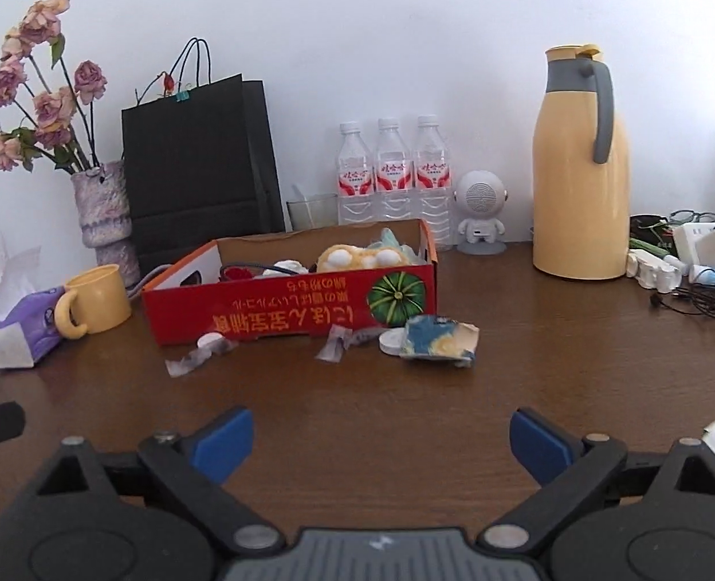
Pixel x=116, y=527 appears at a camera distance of 0.051m.
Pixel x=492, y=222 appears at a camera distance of 0.662m.
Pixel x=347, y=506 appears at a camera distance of 0.224m.
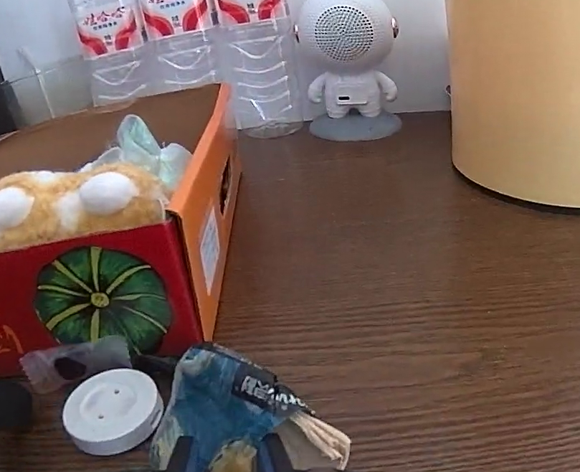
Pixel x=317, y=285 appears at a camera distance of 0.262m.
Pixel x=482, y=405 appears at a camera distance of 0.183m.
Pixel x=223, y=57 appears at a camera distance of 0.438m.
